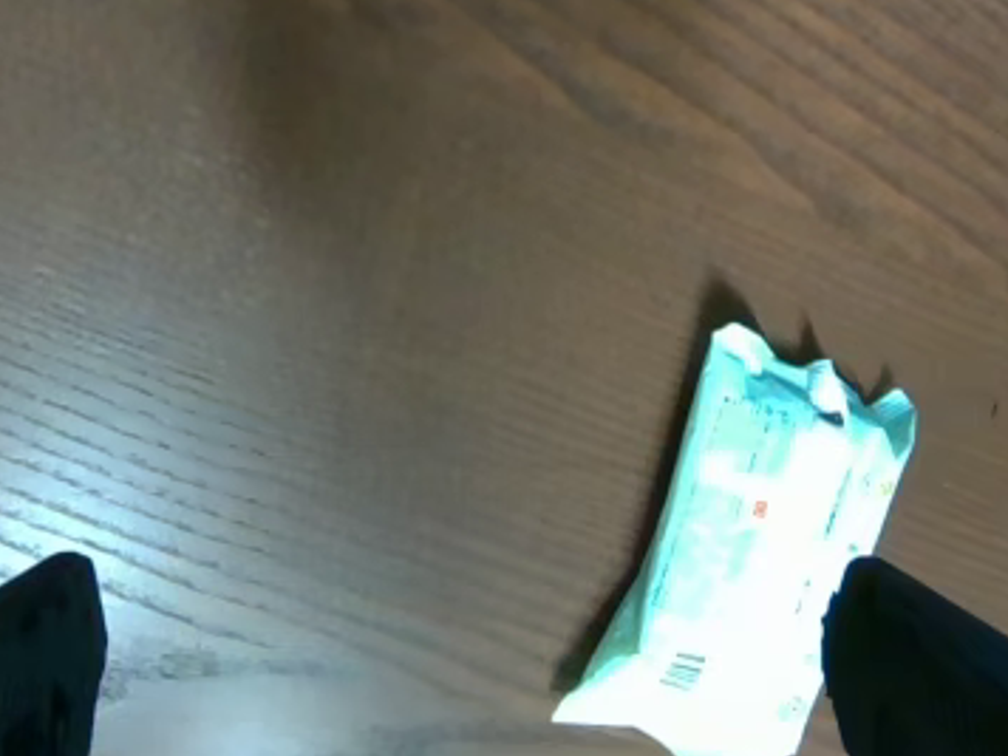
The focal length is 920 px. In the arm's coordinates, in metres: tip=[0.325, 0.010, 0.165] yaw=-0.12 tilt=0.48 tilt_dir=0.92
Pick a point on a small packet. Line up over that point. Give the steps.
Small packet: pixel (706, 666)
Going straight down, the gripper lands at: (299, 370)
Gap right in the picture ≈ 0.119 m
Gap up in the picture ≈ -0.090 m
Picture right, in the arm's axes = (cos(yaw), sin(yaw)) = (cos(-0.12), sin(-0.12)) = (0.993, -0.120)
Picture up, in the arm's axes = (-sin(yaw), cos(yaw)) = (0.120, 0.993)
Move = gap right × picture right + gap up × picture up = 0.119 × (0.993, -0.120) + (-0.090) × (0.120, 0.993) = (0.107, -0.104) m
New position = tip + move = (0.325, 0.010) + (0.107, -0.104) = (0.432, -0.094) m
Distance to move = √(0.107² + (-0.104)²) = 0.149 m
Lined up before the move (within 0.02 m)? 0.149 ≥ 0.02, so no
